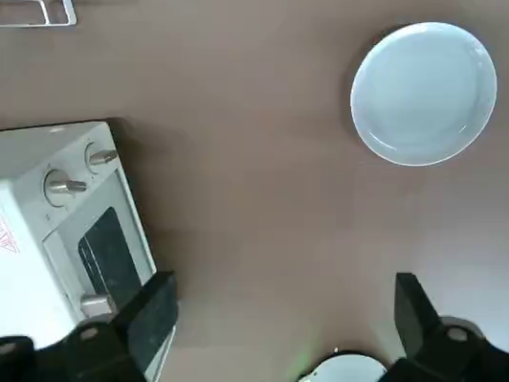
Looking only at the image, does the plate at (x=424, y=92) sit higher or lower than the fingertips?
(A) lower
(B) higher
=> B
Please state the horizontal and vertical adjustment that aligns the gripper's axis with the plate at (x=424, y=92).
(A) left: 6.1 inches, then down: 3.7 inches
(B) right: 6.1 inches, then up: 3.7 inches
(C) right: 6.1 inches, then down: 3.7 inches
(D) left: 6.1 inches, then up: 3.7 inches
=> B
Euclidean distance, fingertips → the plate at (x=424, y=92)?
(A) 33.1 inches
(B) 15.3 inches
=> B
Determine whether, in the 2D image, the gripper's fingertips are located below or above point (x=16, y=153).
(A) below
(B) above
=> A
